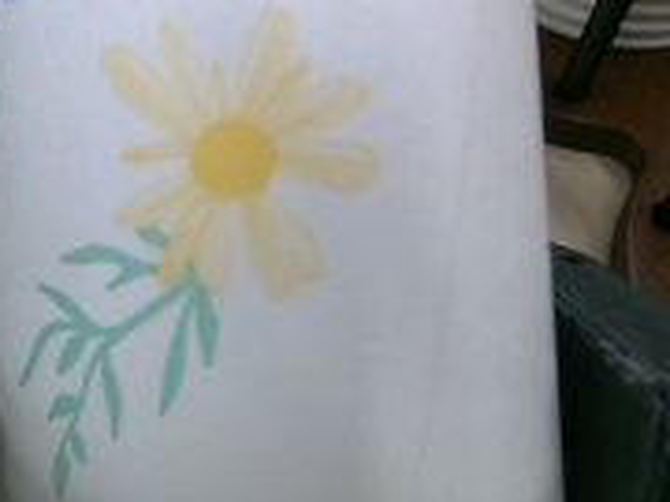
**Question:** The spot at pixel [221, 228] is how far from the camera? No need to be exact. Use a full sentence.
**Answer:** From where the picture was taken, the spot at pixel [221, 228] is about 5 cm away.

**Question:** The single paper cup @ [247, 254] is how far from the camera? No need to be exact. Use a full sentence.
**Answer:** From where the picture was taken, the single paper cup @ [247, 254] is about 5 cm away.

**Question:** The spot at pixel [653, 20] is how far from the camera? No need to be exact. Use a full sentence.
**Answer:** From where the picture was taken, the spot at pixel [653, 20] is about 20 cm away.

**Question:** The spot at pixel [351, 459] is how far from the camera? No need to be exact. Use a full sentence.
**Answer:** From where the picture was taken, the spot at pixel [351, 459] is about 5 cm away.

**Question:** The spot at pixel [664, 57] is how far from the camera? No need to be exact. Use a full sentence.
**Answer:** From where the picture was taken, the spot at pixel [664, 57] is about 21 cm away.

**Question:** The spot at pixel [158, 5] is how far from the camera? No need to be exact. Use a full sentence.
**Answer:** From where the picture was taken, the spot at pixel [158, 5] is about 5 cm away.

